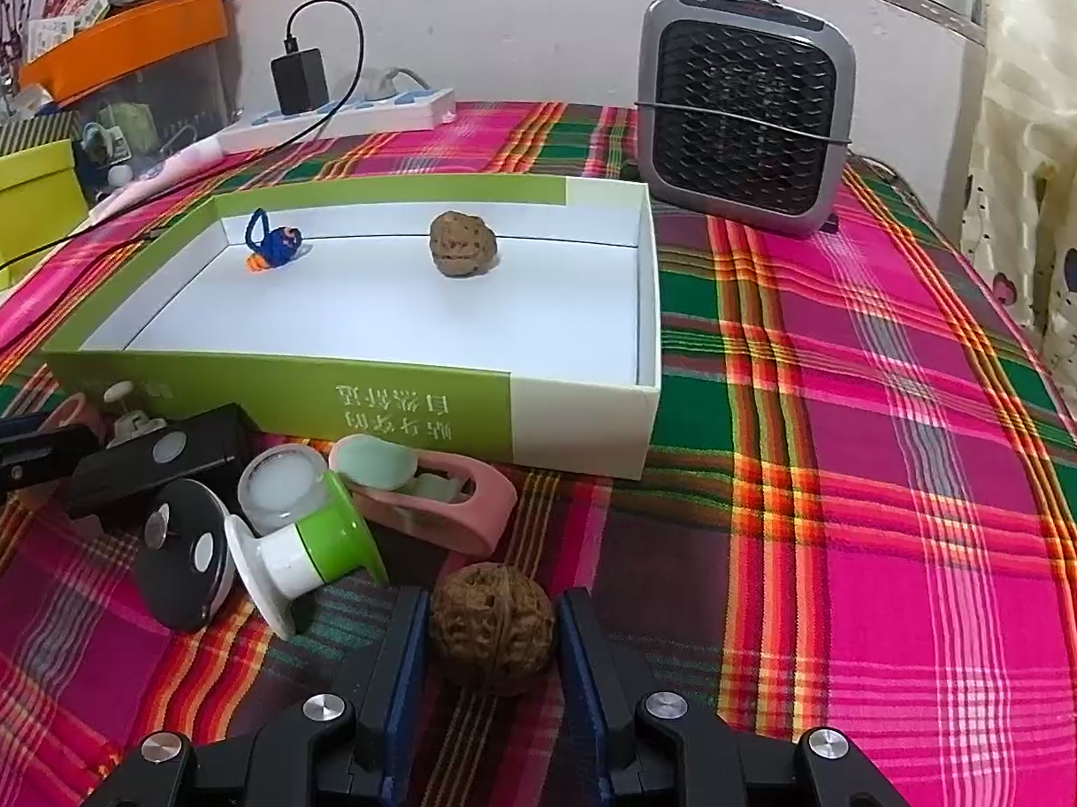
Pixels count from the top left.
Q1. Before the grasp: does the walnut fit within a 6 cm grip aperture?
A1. Yes

